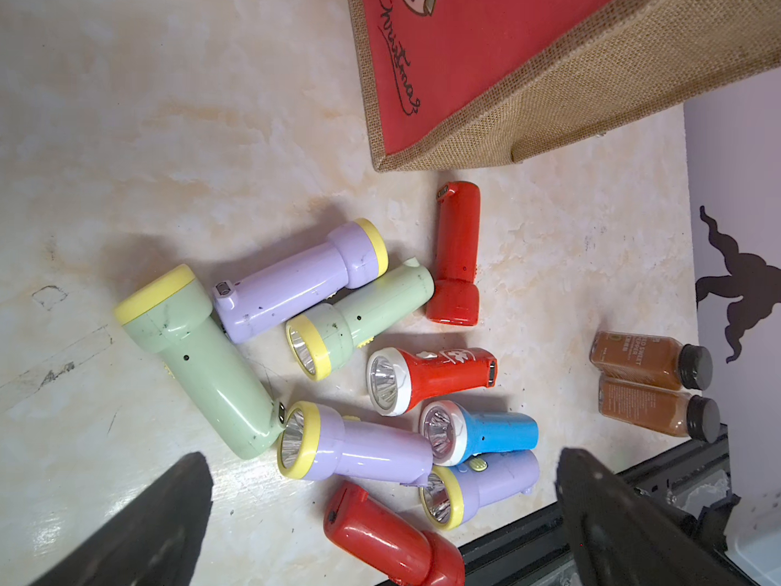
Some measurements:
Which way, right or left in the image, would the red flashlight at column 418, row 560 be shoved if the lilac flashlight at column 275, row 293 were pushed straight into it?
A. left B. right
B.
If you rotated this photo by 180 degrees, would the pale green flashlight at column 330, row 330 be the higher of the two, compared with the red flashlight at column 418, row 560?
A. no B. yes
A.
To bring the lilac flashlight at column 275, row 293 toward the red flashlight at column 418, row 560, should the gripper drag it rightward in the image?
A. no B. yes
B.
Compared with panning right, does panning the camera left carry more or less chance of the bag at column 521, row 50 blocking the middle of the view?
A. more B. less
B.
